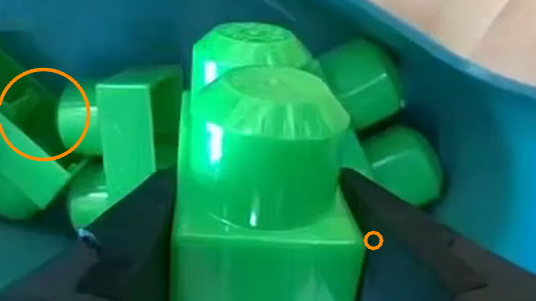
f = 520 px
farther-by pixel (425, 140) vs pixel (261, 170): 0.094 m
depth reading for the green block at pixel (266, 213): 0.084 m
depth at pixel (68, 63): 0.186 m
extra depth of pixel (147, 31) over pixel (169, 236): 0.098 m
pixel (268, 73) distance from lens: 0.092 m
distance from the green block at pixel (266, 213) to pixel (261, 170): 0.007 m
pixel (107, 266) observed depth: 0.065 m
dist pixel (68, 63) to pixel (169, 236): 0.127 m
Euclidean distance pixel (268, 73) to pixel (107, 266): 0.044 m
